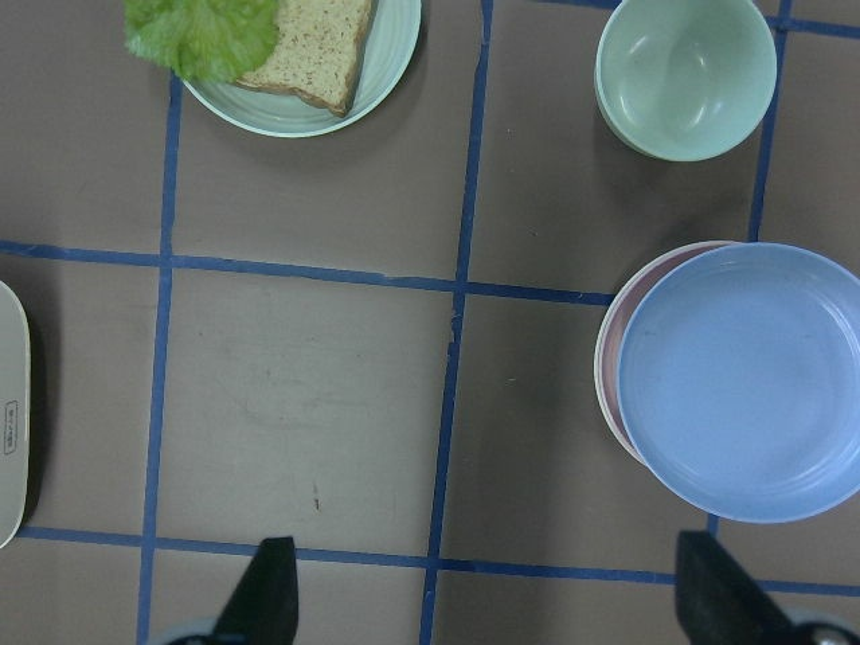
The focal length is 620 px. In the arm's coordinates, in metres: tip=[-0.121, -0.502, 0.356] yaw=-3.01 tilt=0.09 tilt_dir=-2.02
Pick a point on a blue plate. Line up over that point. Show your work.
Blue plate: pixel (739, 356)
Spot straight below the gripper: (432, 376)
Error right in the picture ≈ 0.236 m
Error up in the picture ≈ 0.014 m
Picture right, in the arm's axes = (cos(yaw), sin(yaw)) = (cos(-3.01), sin(-3.01)) = (-0.991, -0.131)
Picture up, in the arm's axes = (-sin(yaw), cos(yaw)) = (0.131, -0.991)
Move = error right × picture right + error up × picture up = 0.236 × (-0.991, -0.131) + 0.014 × (0.131, -0.991) = (-0.232, -0.045) m
Goal = tip + move = (-0.121, -0.502) + (-0.232, -0.045) = (-0.353, -0.547) m
Length of the move = √((-0.232)² + (-0.045)²) = 0.236 m
Lined up before the move (within 0.02 m)? 0.236 ≥ 0.02, so no
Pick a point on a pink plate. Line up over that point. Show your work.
Pink plate: pixel (628, 298)
Spot straight below the gripper: (432, 376)
Error right in the picture ≈ 0.155 m
Error up in the picture ≈ 0.061 m
Picture right, in the arm's axes = (cos(yaw), sin(yaw)) = (cos(-3.01), sin(-3.01)) = (-0.991, -0.131)
Picture up, in the arm's axes = (-sin(yaw), cos(yaw)) = (0.131, -0.991)
Move = error right × picture right + error up × picture up = 0.155 × (-0.991, -0.131) + 0.061 × (0.131, -0.991) = (-0.146, -0.081) m
Goal = tip + move = (-0.121, -0.502) + (-0.146, -0.081) = (-0.267, -0.583) m
Length of the move = √((-0.146)² + (-0.081)²) = 0.167 m
Lined up before the move (within 0.02 m)? 0.167 ≥ 0.02, so no
